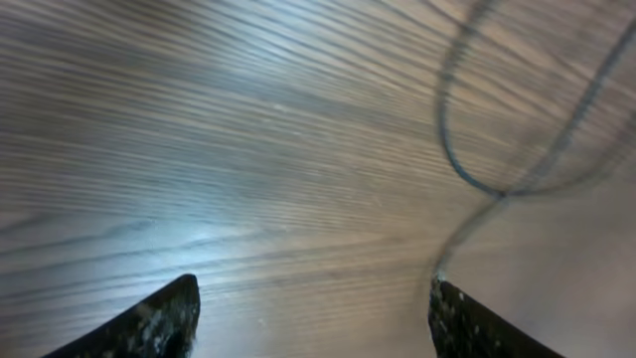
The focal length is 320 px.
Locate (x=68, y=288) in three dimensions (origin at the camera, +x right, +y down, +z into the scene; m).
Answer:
(-0.145, 0.063, 0.185)

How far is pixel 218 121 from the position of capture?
6.89 inches

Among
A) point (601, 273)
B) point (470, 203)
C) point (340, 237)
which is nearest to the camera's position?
point (340, 237)

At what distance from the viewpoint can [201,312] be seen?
8.79 inches

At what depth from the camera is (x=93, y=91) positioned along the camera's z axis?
151 millimetres

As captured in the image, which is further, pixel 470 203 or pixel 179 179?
pixel 470 203

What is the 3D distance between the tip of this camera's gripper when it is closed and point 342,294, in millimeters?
179

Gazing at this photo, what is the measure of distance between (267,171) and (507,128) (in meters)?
0.186

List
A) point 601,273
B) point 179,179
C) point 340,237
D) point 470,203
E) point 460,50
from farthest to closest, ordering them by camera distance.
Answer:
point 601,273 → point 470,203 → point 340,237 → point 460,50 → point 179,179

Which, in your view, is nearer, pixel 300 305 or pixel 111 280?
pixel 111 280

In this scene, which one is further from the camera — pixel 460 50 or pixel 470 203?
pixel 470 203

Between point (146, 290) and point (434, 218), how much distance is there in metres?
0.214

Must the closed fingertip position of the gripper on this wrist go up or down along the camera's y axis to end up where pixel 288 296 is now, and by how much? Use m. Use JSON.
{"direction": "down", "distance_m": 0.055}

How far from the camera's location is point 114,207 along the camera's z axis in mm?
175

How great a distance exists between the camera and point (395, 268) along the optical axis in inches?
10.64

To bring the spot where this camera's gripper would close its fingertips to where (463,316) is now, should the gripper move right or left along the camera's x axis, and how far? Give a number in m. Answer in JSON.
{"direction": "right", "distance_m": 0.035}

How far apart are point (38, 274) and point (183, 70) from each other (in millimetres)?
139

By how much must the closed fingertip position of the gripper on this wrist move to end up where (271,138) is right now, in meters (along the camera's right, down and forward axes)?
(-0.027, -0.058, 0.094)

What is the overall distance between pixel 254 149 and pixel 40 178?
10.6cm

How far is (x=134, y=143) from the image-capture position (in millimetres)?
166

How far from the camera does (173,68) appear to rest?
15.8 cm

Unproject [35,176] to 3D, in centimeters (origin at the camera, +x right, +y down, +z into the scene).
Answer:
(-13.9, -0.2, 15.7)

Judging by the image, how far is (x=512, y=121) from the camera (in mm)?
246

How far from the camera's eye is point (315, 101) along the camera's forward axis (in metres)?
0.188

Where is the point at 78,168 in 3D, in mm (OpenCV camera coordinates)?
(-122, -6, 162)

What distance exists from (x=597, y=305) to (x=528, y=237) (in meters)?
0.241
